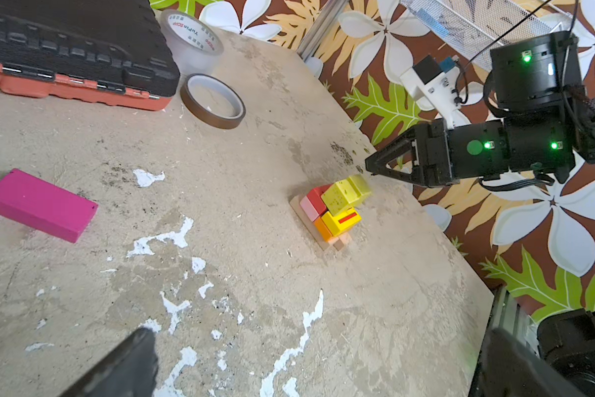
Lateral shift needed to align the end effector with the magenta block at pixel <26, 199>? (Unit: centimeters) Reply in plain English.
I'd say 20.6 centimeters to the left.

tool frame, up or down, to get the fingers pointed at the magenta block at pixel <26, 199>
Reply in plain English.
The gripper should go down.

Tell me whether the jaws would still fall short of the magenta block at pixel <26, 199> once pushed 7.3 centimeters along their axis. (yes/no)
Yes.

